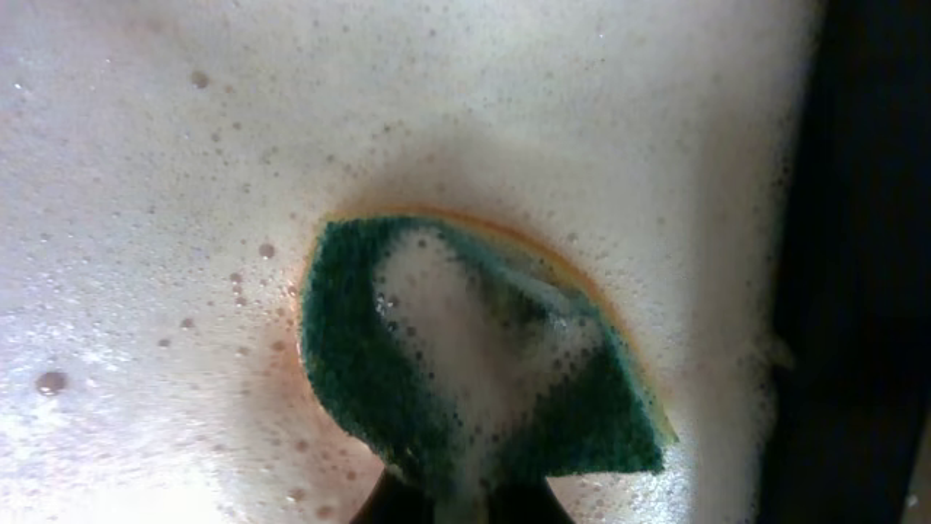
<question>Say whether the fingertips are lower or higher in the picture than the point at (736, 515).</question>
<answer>higher</answer>
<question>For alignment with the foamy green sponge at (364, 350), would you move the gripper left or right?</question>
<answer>left</answer>
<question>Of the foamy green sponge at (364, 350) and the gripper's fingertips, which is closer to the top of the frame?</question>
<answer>the foamy green sponge at (364, 350)</answer>
